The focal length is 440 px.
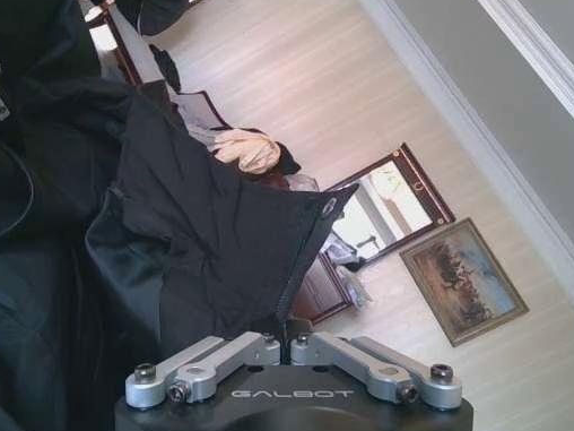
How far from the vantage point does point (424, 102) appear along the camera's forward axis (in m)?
3.902

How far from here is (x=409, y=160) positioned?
12.204 ft

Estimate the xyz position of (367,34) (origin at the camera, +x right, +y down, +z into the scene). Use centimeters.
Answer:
(73.3, -165.4, 412.8)

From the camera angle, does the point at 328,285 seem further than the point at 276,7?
No

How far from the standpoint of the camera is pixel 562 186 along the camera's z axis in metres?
3.184

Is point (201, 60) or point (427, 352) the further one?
point (201, 60)

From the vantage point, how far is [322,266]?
124.59 inches

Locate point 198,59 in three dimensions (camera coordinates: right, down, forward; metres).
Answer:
(-0.876, -1.537, 4.334)

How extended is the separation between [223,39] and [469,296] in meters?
3.232

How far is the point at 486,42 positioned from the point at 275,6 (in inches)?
82.90

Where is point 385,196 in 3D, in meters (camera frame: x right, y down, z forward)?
(0.807, -0.156, 3.710)

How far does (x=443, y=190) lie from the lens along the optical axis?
146.06 inches

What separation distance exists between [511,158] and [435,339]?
5.083ft

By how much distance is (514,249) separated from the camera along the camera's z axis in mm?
3528

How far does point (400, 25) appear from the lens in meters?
4.095

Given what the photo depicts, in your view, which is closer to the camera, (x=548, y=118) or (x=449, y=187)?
(x=548, y=118)

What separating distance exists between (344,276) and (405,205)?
870mm

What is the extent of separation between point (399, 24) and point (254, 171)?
2.097 m

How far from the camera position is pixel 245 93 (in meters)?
4.173

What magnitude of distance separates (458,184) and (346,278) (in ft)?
4.220

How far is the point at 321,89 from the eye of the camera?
4072mm
